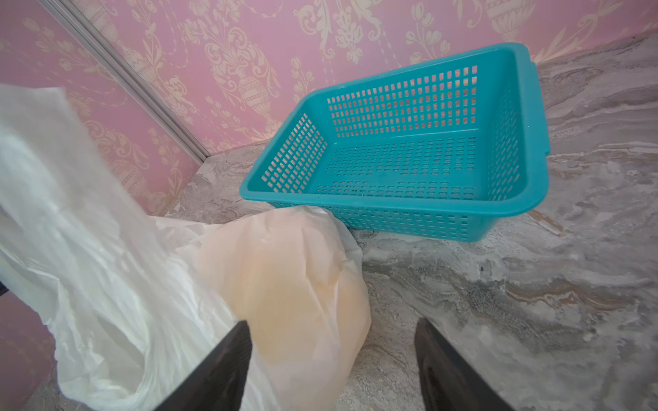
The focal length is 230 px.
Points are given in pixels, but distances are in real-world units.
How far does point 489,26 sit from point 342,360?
557 mm

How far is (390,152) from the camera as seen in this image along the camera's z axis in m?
0.432

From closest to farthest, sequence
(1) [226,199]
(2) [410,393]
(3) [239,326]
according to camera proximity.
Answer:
(3) [239,326] → (2) [410,393] → (1) [226,199]

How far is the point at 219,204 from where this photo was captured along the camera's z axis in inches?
22.34

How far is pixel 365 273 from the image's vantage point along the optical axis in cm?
30.3

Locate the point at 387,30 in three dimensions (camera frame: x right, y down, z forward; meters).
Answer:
(0.116, -0.318, 0.458)

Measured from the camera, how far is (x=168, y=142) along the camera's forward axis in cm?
75.4

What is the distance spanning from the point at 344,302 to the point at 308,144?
0.323 m

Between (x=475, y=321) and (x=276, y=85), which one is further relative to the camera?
(x=276, y=85)

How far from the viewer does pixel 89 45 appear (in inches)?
22.85

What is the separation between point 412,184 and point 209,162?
66.5 centimetres

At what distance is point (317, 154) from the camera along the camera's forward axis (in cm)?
48.6

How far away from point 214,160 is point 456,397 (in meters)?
0.819

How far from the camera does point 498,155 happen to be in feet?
0.908

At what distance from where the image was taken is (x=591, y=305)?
0.202 m

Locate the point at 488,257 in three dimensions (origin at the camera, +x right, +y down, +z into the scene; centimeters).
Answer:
(17.8, 5.8, 25.8)

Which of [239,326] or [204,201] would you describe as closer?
[239,326]

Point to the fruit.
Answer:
[284,284]
